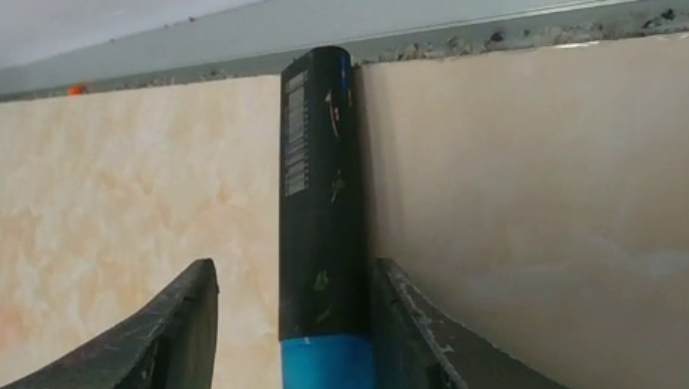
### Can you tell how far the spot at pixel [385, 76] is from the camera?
162 mm

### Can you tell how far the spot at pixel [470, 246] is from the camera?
136 mm

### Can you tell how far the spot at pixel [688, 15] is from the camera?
123 mm

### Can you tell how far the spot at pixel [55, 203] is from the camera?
334 mm

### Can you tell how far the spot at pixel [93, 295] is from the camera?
279 mm

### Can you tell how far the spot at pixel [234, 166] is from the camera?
208 mm

